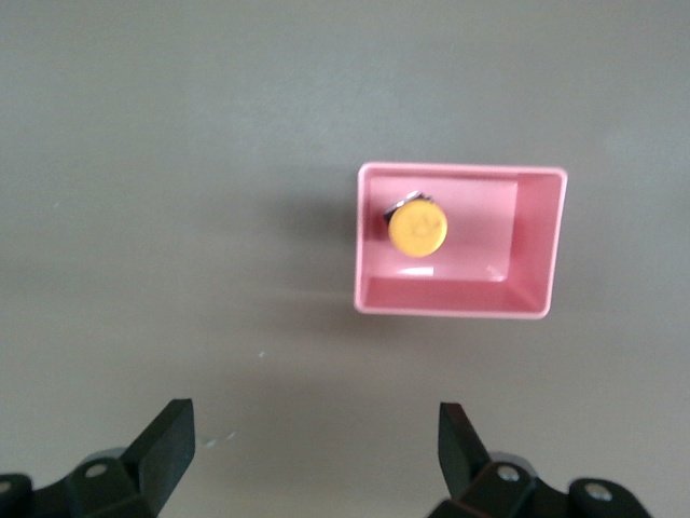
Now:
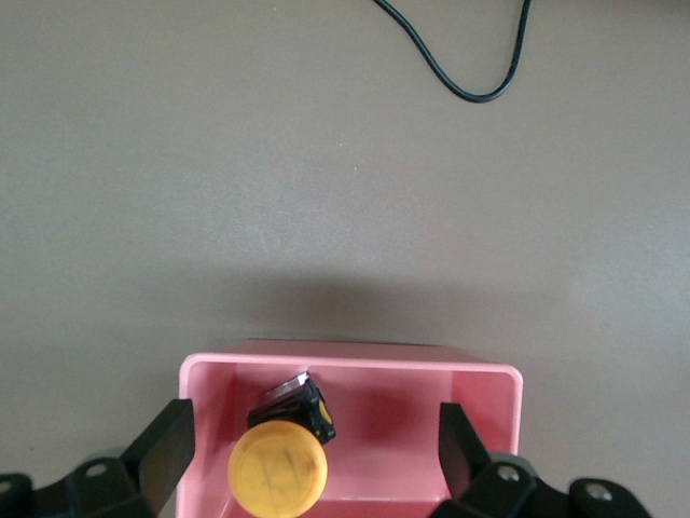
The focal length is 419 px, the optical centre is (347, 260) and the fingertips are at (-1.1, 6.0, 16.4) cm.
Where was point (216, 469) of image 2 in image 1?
[366, 249]
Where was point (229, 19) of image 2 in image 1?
out of view
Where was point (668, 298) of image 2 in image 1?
[683, 140]
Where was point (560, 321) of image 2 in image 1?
[597, 157]
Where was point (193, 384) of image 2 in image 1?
[364, 184]
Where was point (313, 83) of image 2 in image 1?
out of view
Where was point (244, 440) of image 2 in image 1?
[398, 211]
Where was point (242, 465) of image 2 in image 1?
[399, 224]
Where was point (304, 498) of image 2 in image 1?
[434, 242]
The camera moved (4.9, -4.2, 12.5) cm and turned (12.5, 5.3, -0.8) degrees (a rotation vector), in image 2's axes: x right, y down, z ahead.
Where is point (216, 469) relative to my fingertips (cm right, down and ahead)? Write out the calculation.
In image 1: (366, 249)
Lens distortion: small
Without the rotation = (366, 249) rotated by (-12.5, -5.3, 0.8) degrees = (327, 341)
Parallax in y = 341 − 469 = -128 px
Pixels from centre = 341 − 260 = 81 px
Depth = (focal length × move down − pixels from centre × move ahead) / parallax = (419 × (-4.2) − 81 × 12.5) / (-128) = (-1759.8 − 1012.5) / (-128) = -2772.3 / (-128) = 21.7 cm
Right of the camera ≈ -6.9 cm
Down from the camera ≈ 11.0 cm
From the fingertips = (right, down, depth) − fingertips = (-6.9, 11.0, 21.7) − (-1.1, 6.0, 16.4) = (-5.8, 5.0, 5.3) cm
Between the fingers? no
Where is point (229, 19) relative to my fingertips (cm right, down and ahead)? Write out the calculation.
In image 1: out of view, so can't triangulate
Estimated depth ≈ 23.8 cm
Right of the camera = (x − centre x) × depth / focal length = (229 − 347) × 23.8 / 419 = -6.7 cm
Down from the camera = (y − centre y) × depth / focal length = (19 − 260) × 23.8 / 419 = -13.7 cm
From the fingertips = (right, down, depth) − fingertips = (-6.7, -13.7, 23.8) − (-1.1, 6.0, 16.4) = (-5.6, -19.7, 7.4) cm
Between the fingers? no
